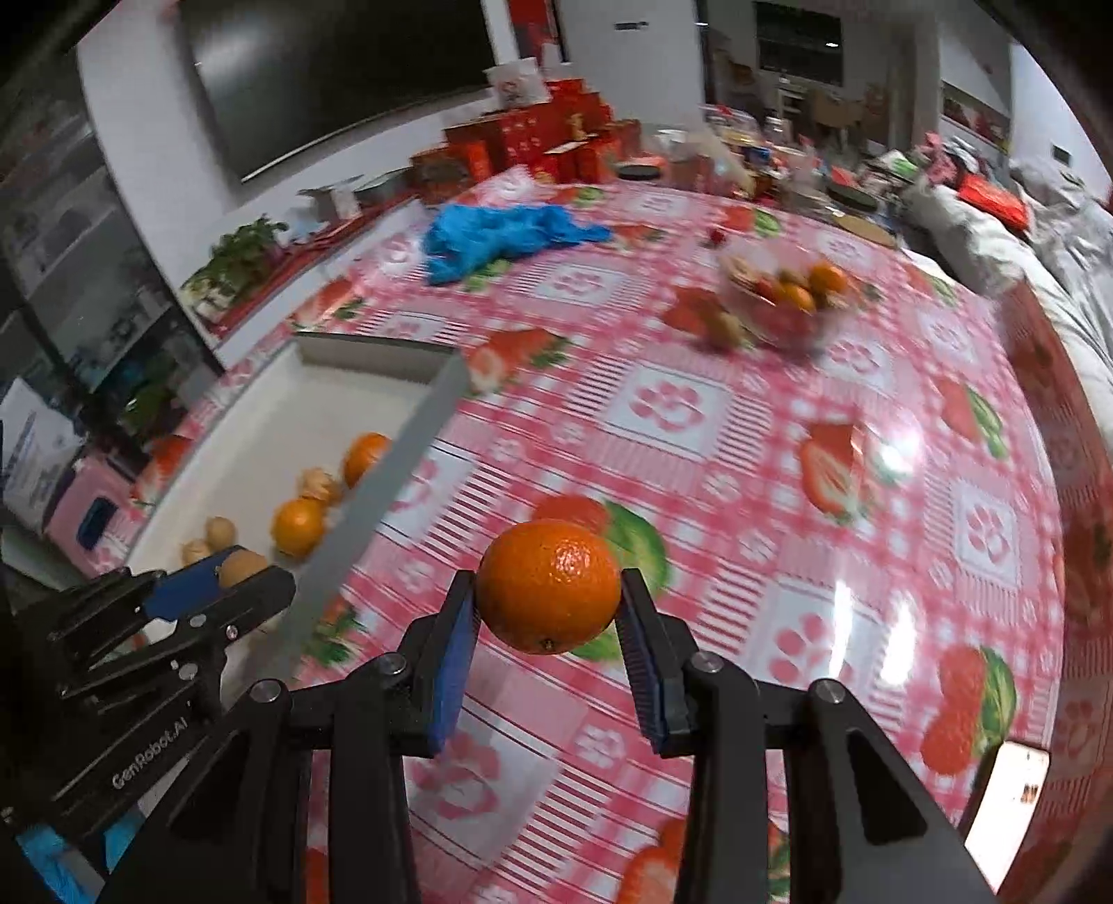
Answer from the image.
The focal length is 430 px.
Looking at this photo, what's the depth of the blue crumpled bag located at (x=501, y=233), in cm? That's 40.1 centimeters.
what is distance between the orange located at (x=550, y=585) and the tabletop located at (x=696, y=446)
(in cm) Best guess: 17.4 centimeters.
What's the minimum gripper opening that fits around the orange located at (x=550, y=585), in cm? Something like 3.7 centimeters.
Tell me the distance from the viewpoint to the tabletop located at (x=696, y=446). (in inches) Its depth is about 9.6 inches.
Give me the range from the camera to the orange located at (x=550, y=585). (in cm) Close to 10.1 centimeters.
